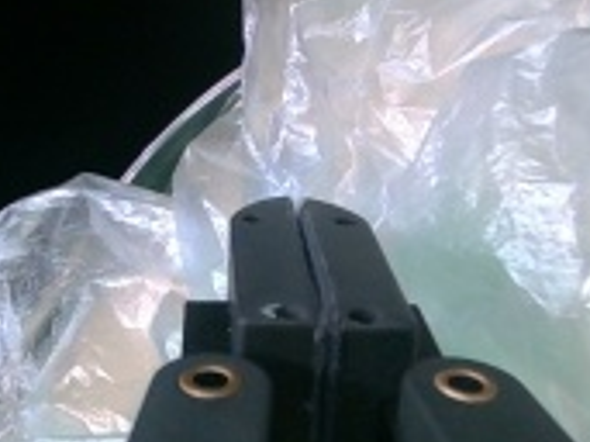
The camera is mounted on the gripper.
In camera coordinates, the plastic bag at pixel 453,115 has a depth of 15.7 cm.
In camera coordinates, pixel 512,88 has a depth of 15.5 cm.
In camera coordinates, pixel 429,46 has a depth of 16.7 cm.
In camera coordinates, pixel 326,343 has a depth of 8.2 cm.
